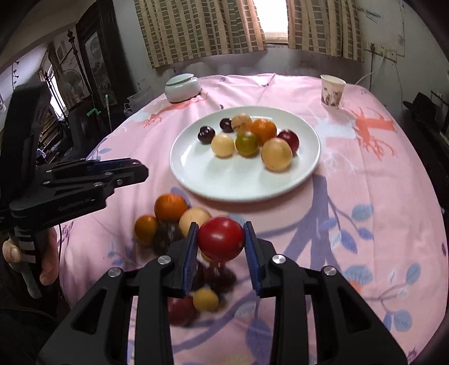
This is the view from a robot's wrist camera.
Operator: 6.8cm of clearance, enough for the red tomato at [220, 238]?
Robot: Yes.
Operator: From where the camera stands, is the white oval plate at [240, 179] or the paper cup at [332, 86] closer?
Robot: The white oval plate.
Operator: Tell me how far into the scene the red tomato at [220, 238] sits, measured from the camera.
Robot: Approx. 3.9in.
